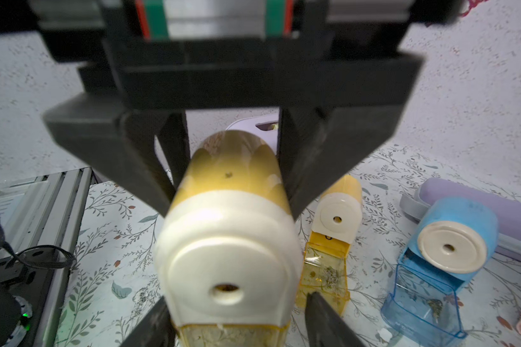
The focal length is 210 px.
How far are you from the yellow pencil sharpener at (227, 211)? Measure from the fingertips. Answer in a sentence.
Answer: From the fingertips, the distance to the yellow pencil sharpener at (227, 211) comes to 60 mm.
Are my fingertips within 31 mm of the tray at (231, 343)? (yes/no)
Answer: Yes
